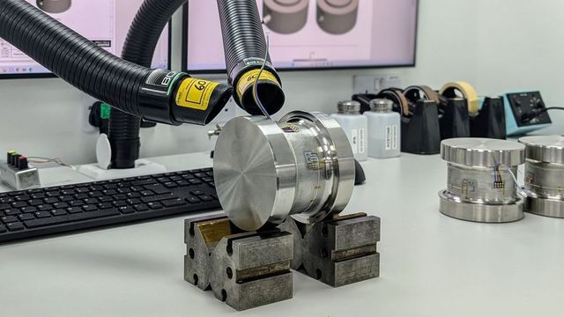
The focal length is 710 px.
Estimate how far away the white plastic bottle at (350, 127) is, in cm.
163.4
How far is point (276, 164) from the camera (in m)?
0.825
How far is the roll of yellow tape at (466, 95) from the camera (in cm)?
184.0
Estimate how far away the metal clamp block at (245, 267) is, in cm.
80.0
